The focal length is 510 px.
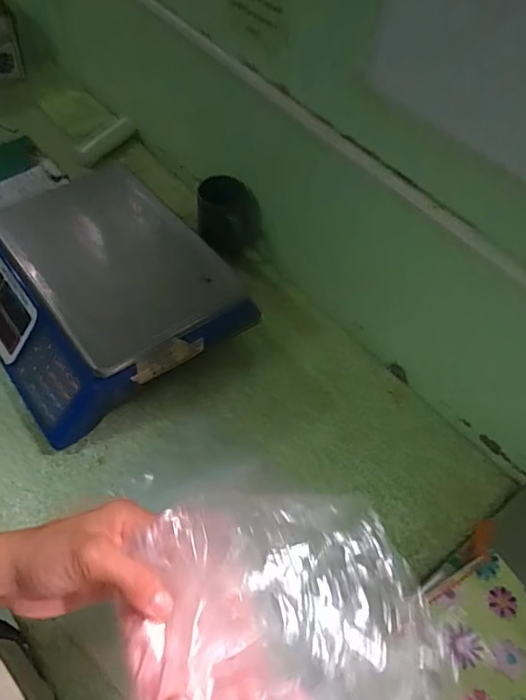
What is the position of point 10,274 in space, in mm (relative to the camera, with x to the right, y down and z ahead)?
(-346, -102, 681)

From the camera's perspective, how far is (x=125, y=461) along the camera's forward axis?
2.074ft

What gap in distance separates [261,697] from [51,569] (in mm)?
151

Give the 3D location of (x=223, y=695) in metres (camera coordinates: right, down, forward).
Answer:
(-0.023, 0.207, 0.285)

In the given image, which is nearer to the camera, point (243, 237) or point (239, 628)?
point (239, 628)

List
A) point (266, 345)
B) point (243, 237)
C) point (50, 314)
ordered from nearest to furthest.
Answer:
point (50, 314), point (266, 345), point (243, 237)

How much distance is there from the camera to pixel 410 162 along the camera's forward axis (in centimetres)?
61.1

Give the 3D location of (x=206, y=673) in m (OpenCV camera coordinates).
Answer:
(-0.035, 0.200, 0.293)

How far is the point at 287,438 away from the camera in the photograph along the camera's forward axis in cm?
67.5

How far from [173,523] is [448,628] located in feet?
1.052

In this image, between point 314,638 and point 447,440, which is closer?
point 314,638

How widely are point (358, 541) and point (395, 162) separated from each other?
447mm

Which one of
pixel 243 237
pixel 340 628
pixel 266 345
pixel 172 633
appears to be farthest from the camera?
pixel 243 237

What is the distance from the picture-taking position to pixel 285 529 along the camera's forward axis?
1.205 ft

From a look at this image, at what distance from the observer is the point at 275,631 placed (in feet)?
1.057

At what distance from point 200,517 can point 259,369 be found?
1.321 ft

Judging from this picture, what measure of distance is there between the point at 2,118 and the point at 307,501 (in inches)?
40.85

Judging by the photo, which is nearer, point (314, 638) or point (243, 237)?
point (314, 638)

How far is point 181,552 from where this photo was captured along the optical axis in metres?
0.327

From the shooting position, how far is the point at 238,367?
0.731 m

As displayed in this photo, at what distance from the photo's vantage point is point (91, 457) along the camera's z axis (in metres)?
0.619

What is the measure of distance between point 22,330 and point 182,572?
455mm

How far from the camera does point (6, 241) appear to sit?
2.282 feet
